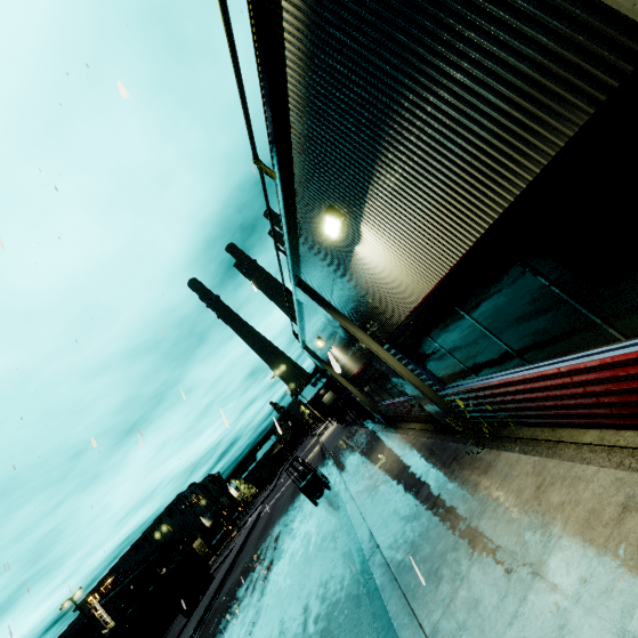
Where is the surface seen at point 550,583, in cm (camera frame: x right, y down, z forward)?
(210, 238, 334)

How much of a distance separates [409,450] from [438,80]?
31.2ft

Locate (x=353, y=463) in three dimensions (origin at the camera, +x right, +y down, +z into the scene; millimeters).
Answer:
(1505, 6170, 15903)

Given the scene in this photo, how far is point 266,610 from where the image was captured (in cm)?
1215

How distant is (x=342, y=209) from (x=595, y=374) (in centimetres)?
333

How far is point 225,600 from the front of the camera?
2085cm

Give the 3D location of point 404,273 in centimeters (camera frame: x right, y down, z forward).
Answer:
(115, -62, 483)

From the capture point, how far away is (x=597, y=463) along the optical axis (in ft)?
13.4

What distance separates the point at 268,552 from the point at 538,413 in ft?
63.3

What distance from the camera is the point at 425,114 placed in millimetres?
2688

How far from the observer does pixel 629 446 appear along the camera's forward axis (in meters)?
3.80

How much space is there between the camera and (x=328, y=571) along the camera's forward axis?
9.70 metres

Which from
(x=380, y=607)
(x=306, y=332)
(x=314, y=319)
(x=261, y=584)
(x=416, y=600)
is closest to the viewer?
(x=416, y=600)

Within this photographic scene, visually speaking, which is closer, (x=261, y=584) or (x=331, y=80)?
(x=331, y=80)

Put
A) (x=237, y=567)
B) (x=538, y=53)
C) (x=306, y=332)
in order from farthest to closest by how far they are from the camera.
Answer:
1. (x=237, y=567)
2. (x=306, y=332)
3. (x=538, y=53)

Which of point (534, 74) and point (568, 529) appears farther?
point (568, 529)

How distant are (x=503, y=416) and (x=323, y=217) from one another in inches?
177

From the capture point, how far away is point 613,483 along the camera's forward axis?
3505 mm

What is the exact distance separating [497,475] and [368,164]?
4731 millimetres

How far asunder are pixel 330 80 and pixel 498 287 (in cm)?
263

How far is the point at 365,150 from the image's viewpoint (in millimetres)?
3476

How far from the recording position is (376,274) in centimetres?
549

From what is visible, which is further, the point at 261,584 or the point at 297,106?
the point at 261,584
